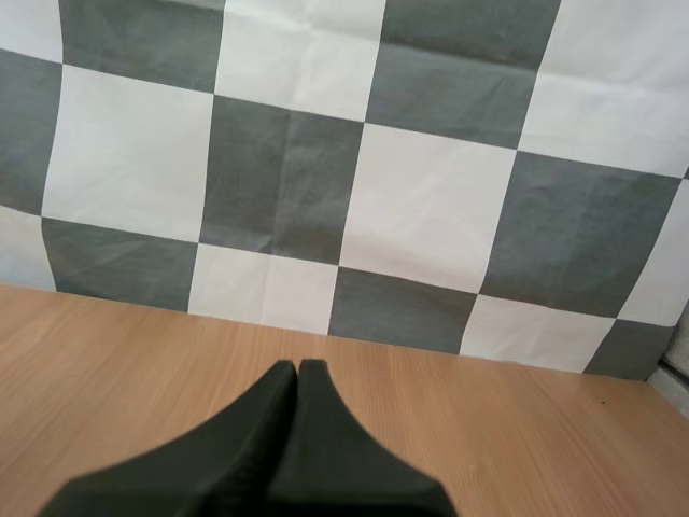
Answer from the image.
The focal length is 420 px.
Which of these two is further from the camera: the point at (566, 22), the point at (412, 347)?
the point at (412, 347)
what depth is the point at (458, 319) at
Give it in m. Roughly is fine.
0.47m
Estimate depth: the point at (416, 335). Give it in m. Roughly is fine.
0.48m
Of the point at (616, 346) and the point at (238, 432), which has the smaller depth?
the point at (238, 432)
